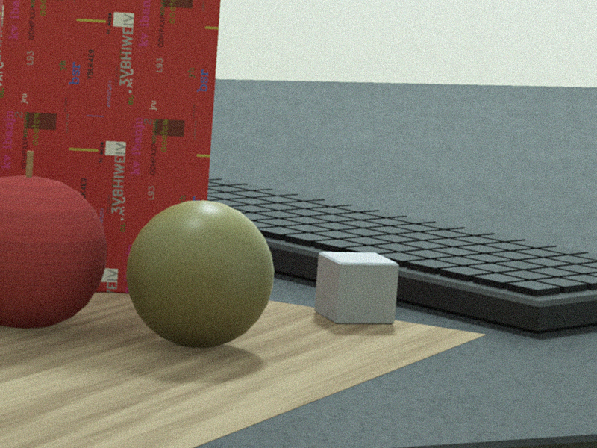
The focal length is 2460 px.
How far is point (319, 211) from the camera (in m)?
1.230
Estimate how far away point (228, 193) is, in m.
1.278
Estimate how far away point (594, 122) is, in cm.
197.6
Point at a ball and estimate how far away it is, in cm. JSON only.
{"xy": [200, 274], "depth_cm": 91.9}
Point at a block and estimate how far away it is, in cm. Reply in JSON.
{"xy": [356, 288], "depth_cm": 101.9}
